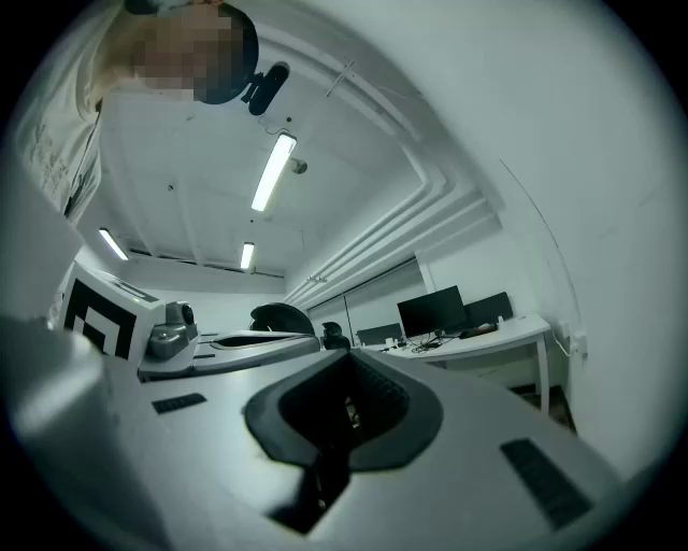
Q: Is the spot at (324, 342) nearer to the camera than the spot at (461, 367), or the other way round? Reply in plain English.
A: The spot at (461, 367) is nearer.
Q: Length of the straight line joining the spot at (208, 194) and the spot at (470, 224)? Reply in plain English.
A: Approximately 380 cm.
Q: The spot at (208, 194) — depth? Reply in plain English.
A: The camera is 208 cm from the spot at (208, 194).
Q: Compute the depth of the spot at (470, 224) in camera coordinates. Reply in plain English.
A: Approximately 149 cm.
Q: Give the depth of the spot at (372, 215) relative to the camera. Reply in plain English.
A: It's 241 cm away.
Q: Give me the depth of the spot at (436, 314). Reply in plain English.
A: It's 145 cm away.
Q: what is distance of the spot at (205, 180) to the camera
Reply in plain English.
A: 185 cm, roughly.
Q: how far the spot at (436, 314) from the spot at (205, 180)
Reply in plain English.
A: I'd say 360 cm.
